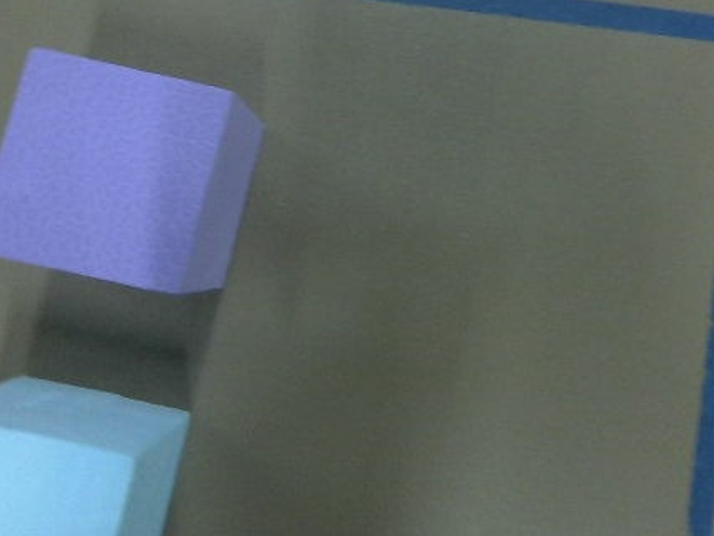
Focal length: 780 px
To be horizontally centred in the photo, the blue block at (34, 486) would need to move right.
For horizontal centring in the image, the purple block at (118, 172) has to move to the right.
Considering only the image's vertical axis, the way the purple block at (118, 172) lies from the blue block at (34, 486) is up.
